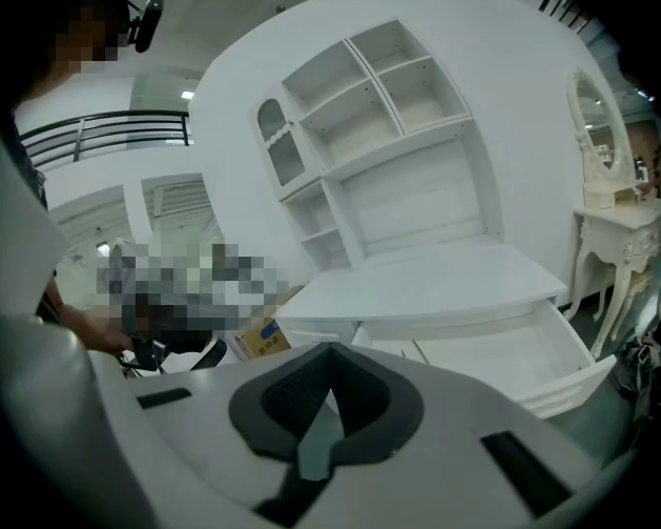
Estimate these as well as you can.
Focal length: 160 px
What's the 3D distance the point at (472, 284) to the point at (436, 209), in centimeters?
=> 52.7 centimeters
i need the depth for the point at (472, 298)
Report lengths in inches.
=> 12.5 inches
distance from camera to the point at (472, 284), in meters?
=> 0.361 meters
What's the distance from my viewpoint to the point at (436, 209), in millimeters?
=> 724 millimeters
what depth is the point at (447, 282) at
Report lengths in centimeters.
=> 42.7 centimeters
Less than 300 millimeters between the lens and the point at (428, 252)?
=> no
